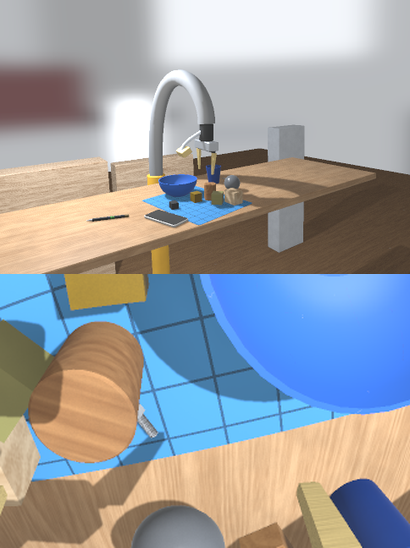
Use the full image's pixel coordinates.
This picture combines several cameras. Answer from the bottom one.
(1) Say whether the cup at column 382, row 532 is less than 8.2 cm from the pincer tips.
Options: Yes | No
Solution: No
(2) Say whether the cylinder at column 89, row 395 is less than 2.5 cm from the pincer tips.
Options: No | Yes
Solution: No
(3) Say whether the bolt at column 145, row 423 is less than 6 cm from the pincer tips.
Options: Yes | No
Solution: No
